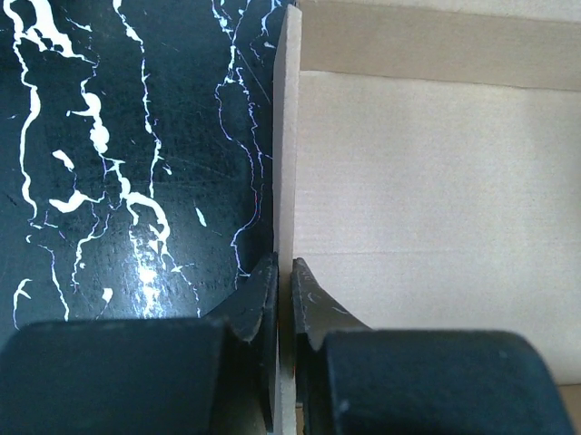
**Please tell me the depth of the spot at (250, 320) as seen from the camera. Tell me briefly.**
The camera depth at the spot at (250, 320) is 8.1 cm.

**Please tell me the depth of the spot at (140, 285) as seen from the camera. Tell me briefly.**
The camera depth at the spot at (140, 285) is 17.5 cm.

**Please tell me the depth of the spot at (448, 120) as seen from the camera. Tell me briefly.**
The camera depth at the spot at (448, 120) is 19.0 cm.

**Please tell me the depth of the spot at (396, 222) as seen from the camera. Tell me briefly.**
The camera depth at the spot at (396, 222) is 19.0 cm.

